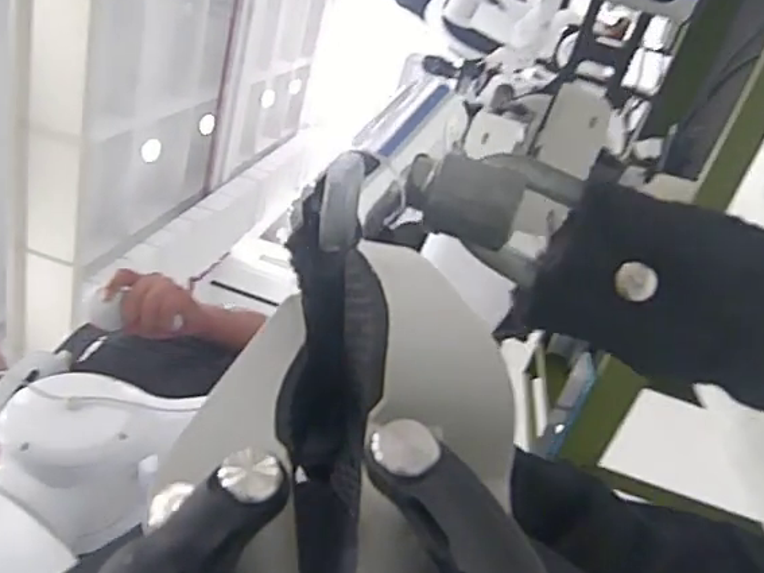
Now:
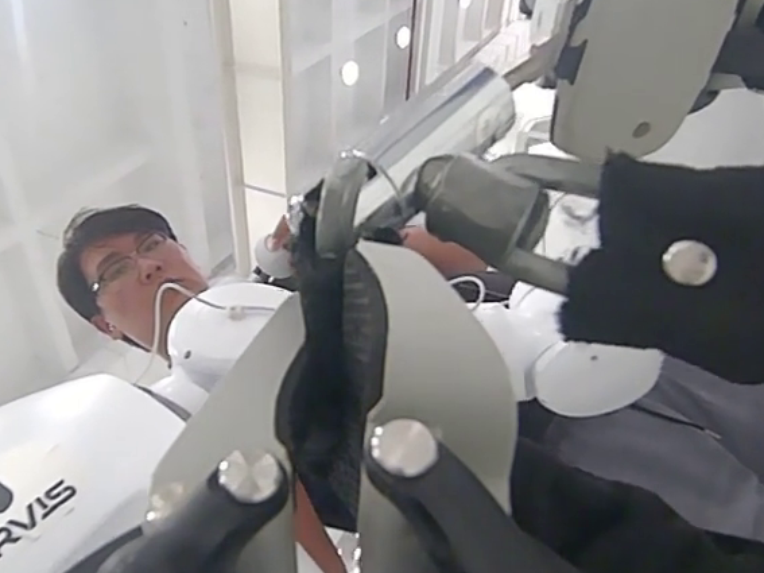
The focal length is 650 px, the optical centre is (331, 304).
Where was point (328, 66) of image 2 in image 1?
[128, 140]
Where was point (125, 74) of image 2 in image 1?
out of view
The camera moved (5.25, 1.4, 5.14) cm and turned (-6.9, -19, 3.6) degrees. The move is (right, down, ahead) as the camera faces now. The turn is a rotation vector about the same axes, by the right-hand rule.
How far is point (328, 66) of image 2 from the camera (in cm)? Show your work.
Same point in image 1: (128, 140)
Lens distortion: small
Corrected for the turn = (128, 140) rotated by (6.9, 19, -3.6) degrees = (335, 70)
Parallax in x = 335 − 328 = 7 px, too small to triangulate
Depth ≈ 578.7 cm
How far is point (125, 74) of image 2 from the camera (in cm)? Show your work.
Same point in image 1: out of view, so can't triangulate
Depth ≈ 439.5 cm
